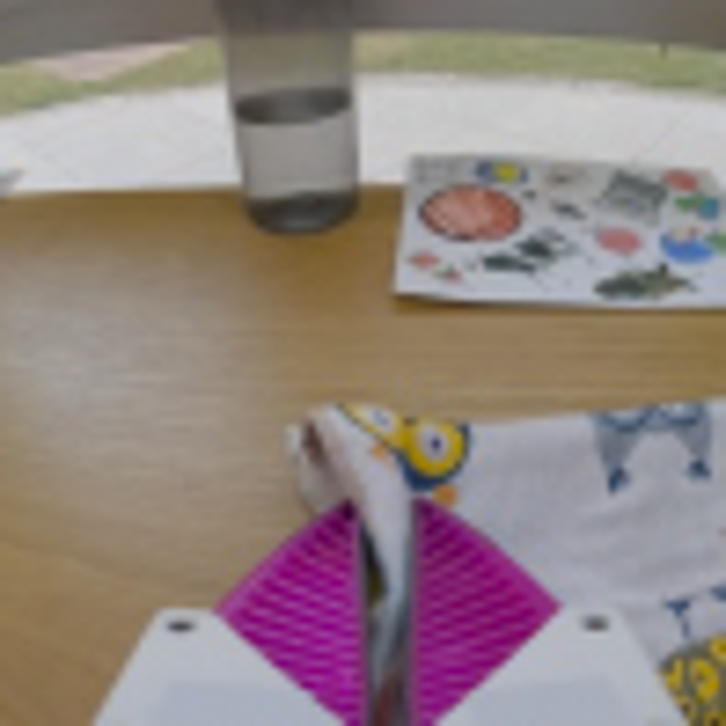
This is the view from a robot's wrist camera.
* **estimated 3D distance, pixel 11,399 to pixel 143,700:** 22.4 cm
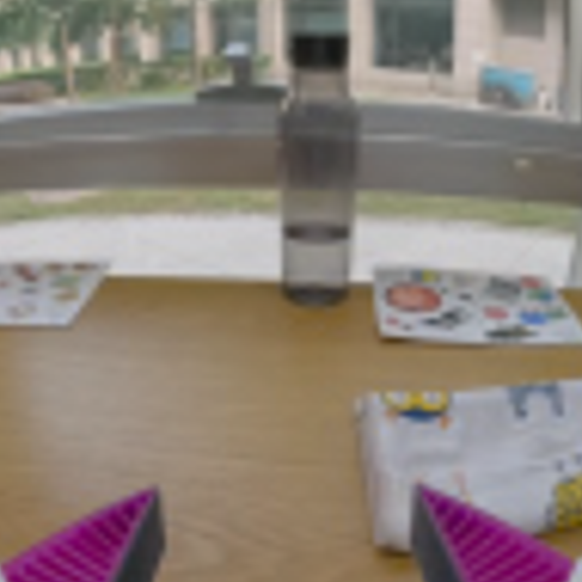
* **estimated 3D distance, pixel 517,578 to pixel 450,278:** 49.0 cm
